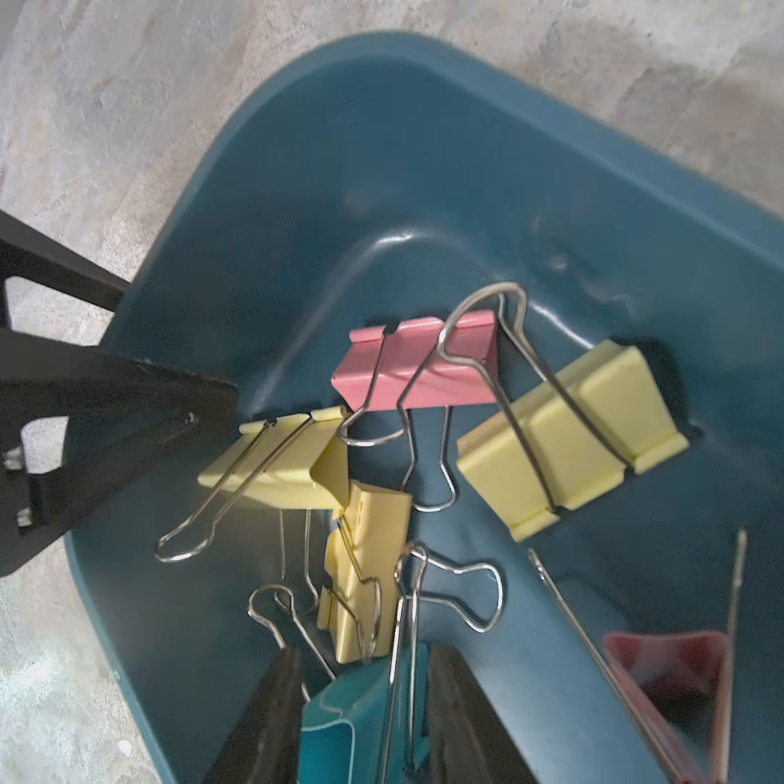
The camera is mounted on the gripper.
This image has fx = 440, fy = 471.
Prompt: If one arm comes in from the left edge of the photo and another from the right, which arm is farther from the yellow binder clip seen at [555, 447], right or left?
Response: left

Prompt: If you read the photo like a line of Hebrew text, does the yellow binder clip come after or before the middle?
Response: before

